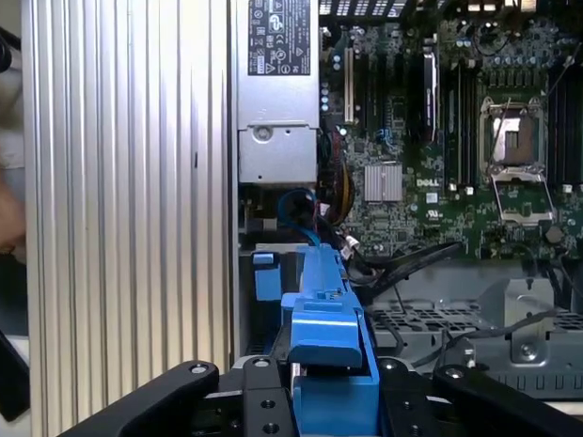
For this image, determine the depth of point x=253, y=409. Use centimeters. 8.7 centimeters
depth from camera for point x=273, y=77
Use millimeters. 296 millimeters
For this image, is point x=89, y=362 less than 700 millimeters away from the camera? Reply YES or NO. YES
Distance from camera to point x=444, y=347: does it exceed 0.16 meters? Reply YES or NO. YES
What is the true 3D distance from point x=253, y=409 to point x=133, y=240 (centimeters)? 42.9 centimeters
